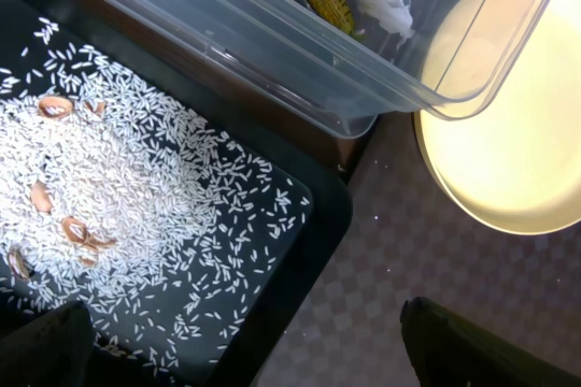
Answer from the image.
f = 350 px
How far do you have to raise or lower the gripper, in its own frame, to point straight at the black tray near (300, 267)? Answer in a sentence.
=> The up/down offset of the black tray near (300, 267) from the tool axis, in gripper coordinates, is 7.5 centimetres down.
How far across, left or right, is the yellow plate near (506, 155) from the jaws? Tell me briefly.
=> Roughly 19.9 centimetres to the right for the yellow plate.
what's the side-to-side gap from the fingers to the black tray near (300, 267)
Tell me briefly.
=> Approximately 3.8 centimetres to the right.
